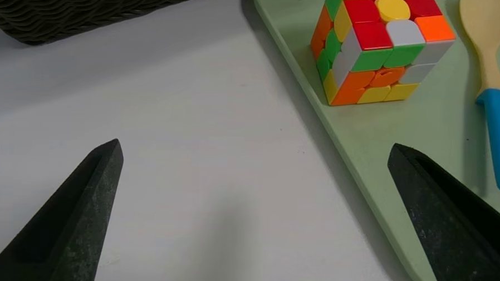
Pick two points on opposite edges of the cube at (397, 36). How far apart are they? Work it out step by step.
Actual span ≈ 8.5 cm
Edge pixels: (311, 43), (453, 33)
Span in the image = √((453 - 311)² + (43 - 33)²) = 142 px
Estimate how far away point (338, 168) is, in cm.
22.3
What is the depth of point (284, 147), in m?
0.228
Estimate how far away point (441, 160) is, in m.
0.226
